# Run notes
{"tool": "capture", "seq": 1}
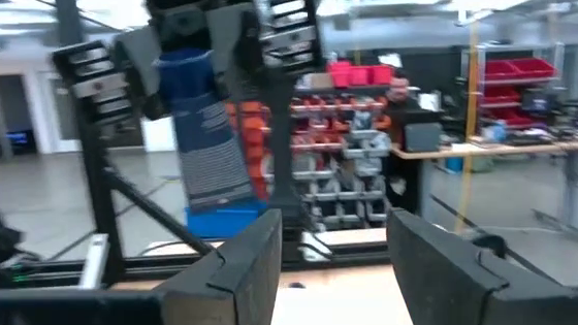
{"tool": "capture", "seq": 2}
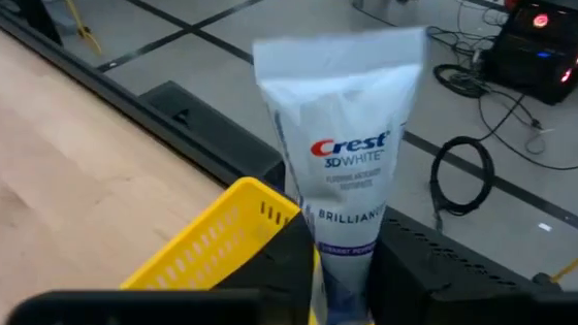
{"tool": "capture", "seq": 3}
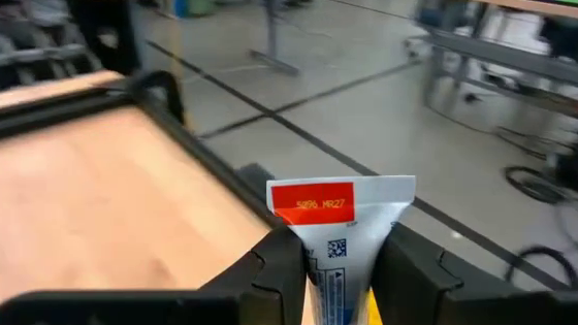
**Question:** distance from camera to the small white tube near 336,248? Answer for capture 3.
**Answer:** Looking through the camera, the small white tube near 336,248 is about 81 mm away.

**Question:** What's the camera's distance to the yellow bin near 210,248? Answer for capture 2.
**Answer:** The yellow bin near 210,248 appears at a camera distance of 221 mm.

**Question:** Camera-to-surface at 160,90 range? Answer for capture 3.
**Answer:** The surface at 160,90 has a depth from the camera of 656 mm.

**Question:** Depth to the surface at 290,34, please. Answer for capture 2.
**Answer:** The camera is separated from the surface at 290,34 by 2160 mm.

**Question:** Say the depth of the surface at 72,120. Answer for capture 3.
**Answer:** Seen from the camera, the surface at 72,120 lies at a depth of 558 mm.

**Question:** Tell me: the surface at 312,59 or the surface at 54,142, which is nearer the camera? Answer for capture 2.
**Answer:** Of the surface at 312,59 and the surface at 54,142, the lower depth value goes to the surface at 312,59.

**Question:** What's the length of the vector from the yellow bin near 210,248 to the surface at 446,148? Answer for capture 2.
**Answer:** The yellow bin near 210,248 and the surface at 446,148 sit about 1281 mm from each other.

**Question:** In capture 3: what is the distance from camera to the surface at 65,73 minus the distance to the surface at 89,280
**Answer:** The surface at 65,73 is farther from the camera than the surface at 89,280 by 1592 mm.

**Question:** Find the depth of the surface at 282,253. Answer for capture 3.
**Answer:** The distance from the camera to the surface at 282,253 is 72 mm.

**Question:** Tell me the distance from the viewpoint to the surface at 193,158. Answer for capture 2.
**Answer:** In camera coordinates, the surface at 193,158 has a depth of 302 mm.

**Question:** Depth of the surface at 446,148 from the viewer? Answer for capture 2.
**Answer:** Along the camera's viewing axis, the surface at 446,148 is 1302 mm out.

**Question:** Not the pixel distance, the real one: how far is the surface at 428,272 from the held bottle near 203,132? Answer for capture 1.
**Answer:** The Euclidean distance from the surface at 428,272 to the held bottle near 203,132 measures 152 mm.

